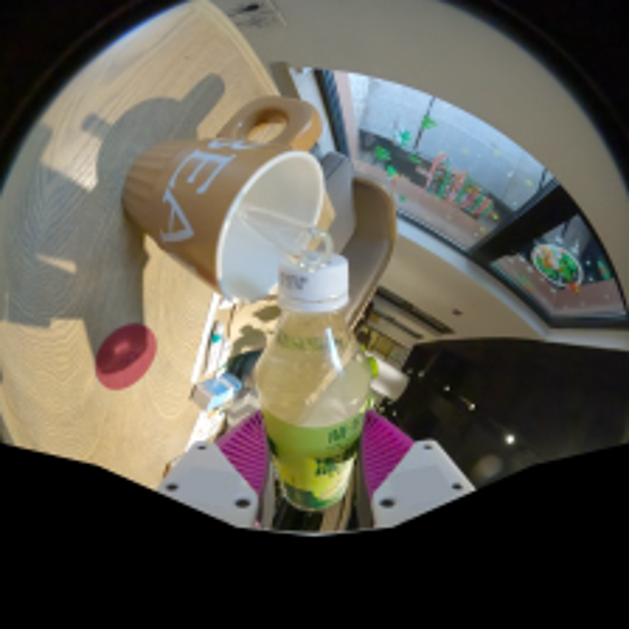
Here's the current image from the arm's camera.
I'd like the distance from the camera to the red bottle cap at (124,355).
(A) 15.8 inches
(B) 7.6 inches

B

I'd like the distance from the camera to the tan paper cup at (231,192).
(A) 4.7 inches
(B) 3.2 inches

B

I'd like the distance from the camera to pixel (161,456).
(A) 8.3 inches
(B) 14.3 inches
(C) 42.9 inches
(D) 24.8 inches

B

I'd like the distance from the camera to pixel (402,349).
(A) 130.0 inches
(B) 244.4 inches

B

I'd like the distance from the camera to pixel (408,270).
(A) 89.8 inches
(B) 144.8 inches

A

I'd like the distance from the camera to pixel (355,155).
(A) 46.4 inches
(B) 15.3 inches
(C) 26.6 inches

A

